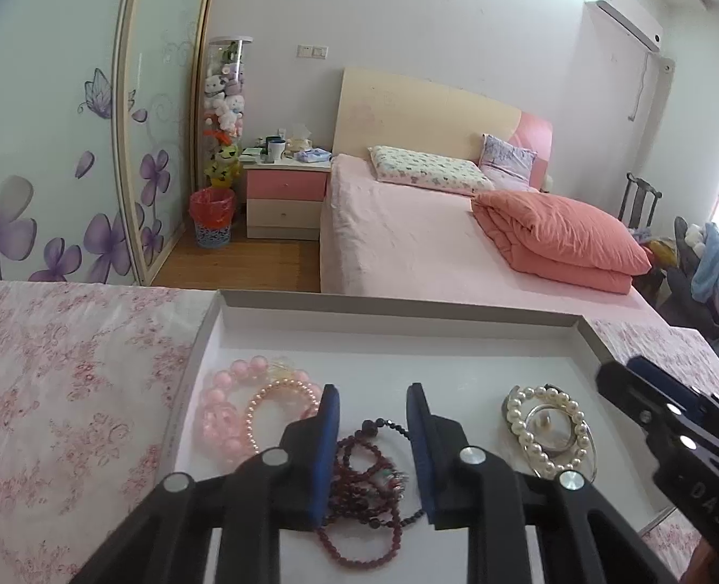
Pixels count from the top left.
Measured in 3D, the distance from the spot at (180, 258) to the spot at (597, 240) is seventy-seven inches.
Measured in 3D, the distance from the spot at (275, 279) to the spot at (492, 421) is fifty-eight inches.
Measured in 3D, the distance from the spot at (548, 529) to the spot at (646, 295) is one hundred six inches.
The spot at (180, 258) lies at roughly sixty-three inches from the camera.
